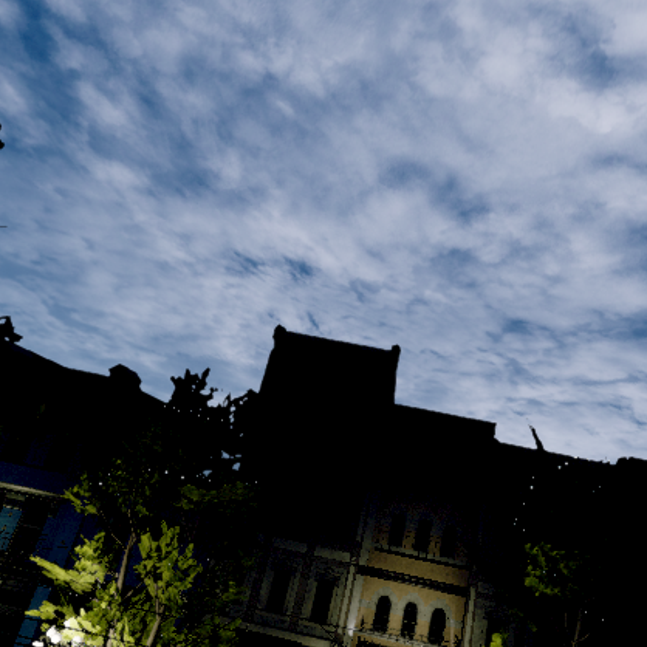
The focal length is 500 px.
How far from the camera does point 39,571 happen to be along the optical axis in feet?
62.2

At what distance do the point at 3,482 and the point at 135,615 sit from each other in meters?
8.01

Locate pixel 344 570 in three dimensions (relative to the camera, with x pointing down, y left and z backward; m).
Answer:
(8.99, -0.98, -18.09)

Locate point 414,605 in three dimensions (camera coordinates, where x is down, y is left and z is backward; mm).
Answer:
(10159, -3442, -17509)

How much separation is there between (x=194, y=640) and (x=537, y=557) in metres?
9.59

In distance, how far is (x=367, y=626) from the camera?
17.4 metres

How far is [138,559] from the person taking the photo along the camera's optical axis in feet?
62.8

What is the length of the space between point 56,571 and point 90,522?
482 cm

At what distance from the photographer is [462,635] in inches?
653

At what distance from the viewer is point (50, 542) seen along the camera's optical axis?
19.8m

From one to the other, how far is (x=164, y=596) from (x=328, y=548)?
19.2ft

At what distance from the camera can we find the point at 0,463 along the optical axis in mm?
21190

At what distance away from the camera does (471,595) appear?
16.9m

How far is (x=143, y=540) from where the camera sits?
53.3ft

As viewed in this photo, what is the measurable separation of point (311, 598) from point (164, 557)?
6.10 m

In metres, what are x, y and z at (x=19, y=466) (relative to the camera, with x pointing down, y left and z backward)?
(5.54, 11.39, -21.03)

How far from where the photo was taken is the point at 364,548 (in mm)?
18137
